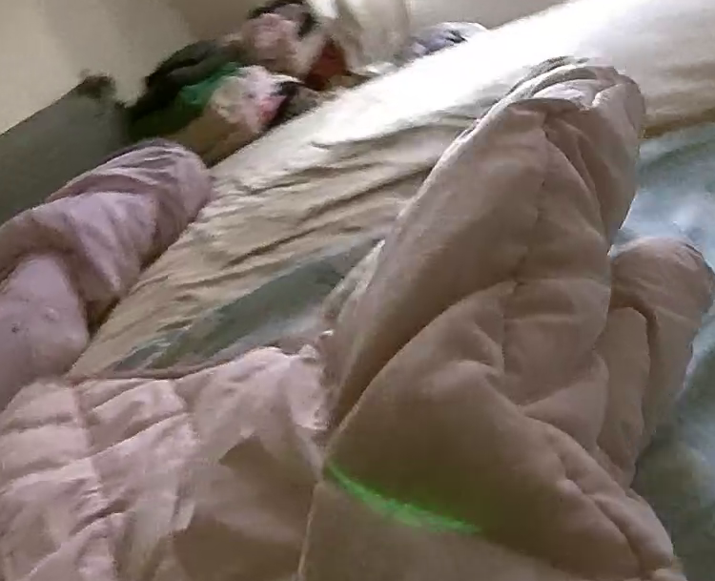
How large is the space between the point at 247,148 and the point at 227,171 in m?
0.228

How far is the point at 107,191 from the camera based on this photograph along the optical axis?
1186 millimetres

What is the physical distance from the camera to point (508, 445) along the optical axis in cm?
7.3

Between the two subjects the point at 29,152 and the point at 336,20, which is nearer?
the point at 29,152

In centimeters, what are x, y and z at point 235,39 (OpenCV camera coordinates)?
(-52.3, -101.3, 219.4)

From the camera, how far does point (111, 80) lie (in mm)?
2100

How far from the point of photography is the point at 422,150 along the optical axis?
78.4 centimetres

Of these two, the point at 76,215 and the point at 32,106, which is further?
the point at 32,106

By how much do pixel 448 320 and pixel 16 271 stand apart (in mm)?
1140

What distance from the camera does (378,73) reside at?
92.22 inches

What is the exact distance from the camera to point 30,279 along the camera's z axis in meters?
0.986

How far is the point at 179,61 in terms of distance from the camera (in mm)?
2034

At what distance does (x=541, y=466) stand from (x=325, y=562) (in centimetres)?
3.1

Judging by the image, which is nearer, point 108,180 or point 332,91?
point 108,180

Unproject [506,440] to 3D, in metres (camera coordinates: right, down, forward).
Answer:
(0.019, 0.020, 0.073)

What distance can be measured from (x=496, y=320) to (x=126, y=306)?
1099 millimetres

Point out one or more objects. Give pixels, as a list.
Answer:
- coat (73, 478)

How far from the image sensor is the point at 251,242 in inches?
35.23
